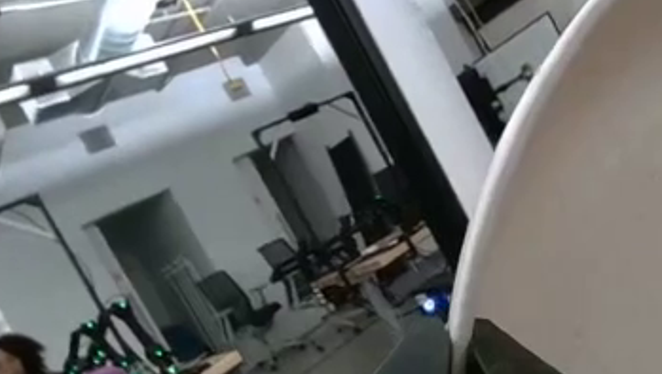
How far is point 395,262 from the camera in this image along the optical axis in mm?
3508

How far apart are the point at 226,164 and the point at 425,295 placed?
2.371 metres

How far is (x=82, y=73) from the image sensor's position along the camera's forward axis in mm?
3341

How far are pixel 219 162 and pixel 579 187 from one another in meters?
5.172

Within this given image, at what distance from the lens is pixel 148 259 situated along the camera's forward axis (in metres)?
5.109

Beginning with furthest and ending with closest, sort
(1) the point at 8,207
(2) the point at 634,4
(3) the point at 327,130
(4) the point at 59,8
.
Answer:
(3) the point at 327,130
(4) the point at 59,8
(1) the point at 8,207
(2) the point at 634,4

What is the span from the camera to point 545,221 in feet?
0.386

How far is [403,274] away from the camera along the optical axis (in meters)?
3.486

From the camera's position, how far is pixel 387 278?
3.513m

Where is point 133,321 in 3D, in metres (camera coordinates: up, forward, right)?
(-0.598, 2.766, -0.861)

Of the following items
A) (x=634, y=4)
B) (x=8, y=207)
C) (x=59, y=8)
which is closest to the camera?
(x=634, y=4)

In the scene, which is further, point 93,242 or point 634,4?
point 93,242

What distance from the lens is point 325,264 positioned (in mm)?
3758

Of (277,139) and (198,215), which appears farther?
(198,215)

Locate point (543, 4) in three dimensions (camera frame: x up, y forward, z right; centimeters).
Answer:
(132.5, 446.0, 155.7)

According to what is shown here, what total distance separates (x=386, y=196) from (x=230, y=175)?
6.217 feet

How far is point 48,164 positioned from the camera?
499.3 centimetres

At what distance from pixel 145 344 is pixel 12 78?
2199 mm

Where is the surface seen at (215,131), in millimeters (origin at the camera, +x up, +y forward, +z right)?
(441, 5244, -932)

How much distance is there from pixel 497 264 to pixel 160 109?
211.05 inches

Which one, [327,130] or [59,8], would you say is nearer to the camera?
[59,8]

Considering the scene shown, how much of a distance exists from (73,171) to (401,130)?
461.3 cm

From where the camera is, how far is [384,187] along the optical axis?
12.099 ft
